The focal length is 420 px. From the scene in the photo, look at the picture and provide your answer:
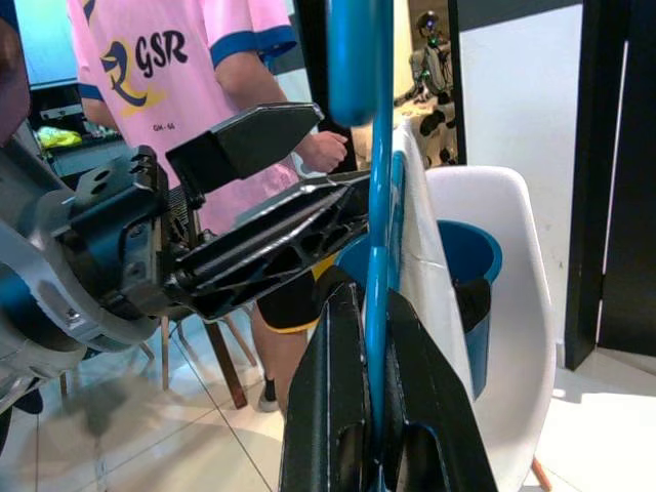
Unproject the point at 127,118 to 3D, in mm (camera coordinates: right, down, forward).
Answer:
(-413, -244, 838)

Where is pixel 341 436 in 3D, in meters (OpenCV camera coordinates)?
(0.002, 0.030, 0.062)

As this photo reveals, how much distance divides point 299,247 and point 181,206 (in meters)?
0.063

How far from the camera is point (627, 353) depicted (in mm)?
1127

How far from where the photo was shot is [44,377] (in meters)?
0.149

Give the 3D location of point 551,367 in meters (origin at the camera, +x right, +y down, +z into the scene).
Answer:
(0.317, 0.185, 0.588)

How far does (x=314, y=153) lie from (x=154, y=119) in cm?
32.2

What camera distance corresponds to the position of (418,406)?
6.5 centimetres

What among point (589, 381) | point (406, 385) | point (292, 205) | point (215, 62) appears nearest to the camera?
point (406, 385)

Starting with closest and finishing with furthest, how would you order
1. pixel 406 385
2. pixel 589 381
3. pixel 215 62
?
pixel 406 385 → pixel 215 62 → pixel 589 381

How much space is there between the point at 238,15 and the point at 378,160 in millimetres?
723

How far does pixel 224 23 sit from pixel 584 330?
1.124 meters

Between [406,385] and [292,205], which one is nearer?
[406,385]

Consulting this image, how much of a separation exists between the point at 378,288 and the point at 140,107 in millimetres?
870

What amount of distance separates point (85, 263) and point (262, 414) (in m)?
1.263

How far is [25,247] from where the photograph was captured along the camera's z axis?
124 mm

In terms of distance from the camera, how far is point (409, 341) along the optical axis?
0.249 ft

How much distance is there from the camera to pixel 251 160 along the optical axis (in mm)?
186

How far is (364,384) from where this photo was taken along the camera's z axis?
69 mm

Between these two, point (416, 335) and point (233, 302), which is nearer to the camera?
point (416, 335)

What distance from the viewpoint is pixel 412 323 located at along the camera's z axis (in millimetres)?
81

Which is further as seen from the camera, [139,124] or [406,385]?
[139,124]

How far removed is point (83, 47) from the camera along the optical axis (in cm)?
85.5
